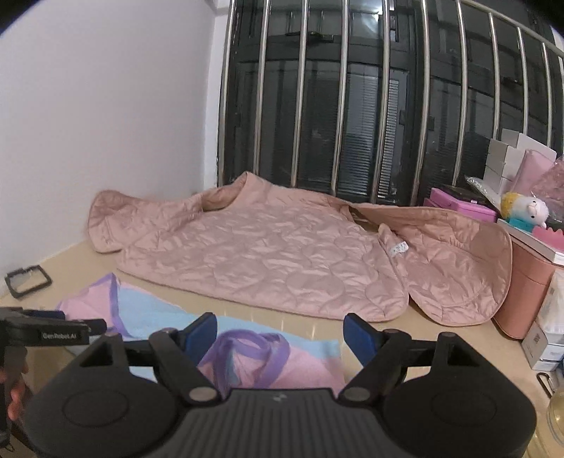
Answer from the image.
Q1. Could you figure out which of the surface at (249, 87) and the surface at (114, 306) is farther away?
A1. The surface at (249, 87).

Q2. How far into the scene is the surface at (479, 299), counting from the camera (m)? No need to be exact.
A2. Approx. 0.35 meters.

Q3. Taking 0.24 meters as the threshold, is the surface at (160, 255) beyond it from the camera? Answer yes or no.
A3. Yes.

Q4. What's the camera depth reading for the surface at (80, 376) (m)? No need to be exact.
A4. Approx. 0.05 meters.

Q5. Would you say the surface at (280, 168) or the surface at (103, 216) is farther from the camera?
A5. The surface at (280, 168).

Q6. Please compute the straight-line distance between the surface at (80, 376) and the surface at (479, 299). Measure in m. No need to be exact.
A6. Approx. 0.49 meters.

